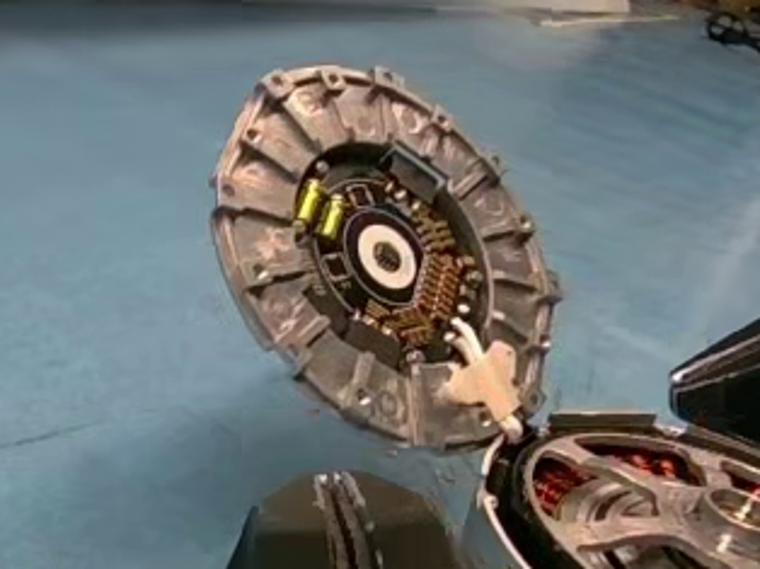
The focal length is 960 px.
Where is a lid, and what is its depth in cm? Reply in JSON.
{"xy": [378, 250], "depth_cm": 21.0}
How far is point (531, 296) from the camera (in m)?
0.227
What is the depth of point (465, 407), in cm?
20.1
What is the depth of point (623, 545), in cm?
17.6
